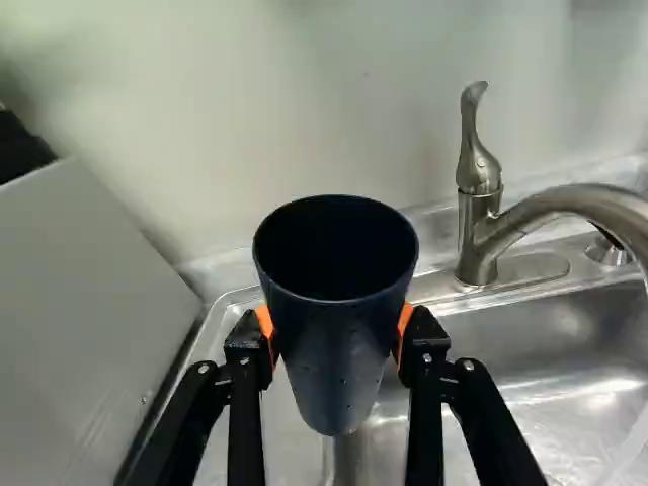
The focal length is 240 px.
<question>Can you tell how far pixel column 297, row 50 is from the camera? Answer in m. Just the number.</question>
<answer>0.293</answer>
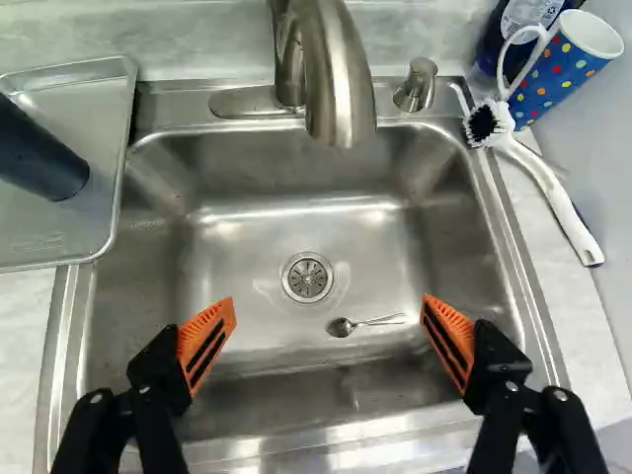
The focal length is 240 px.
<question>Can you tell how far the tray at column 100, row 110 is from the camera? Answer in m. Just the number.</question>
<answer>0.346</answer>
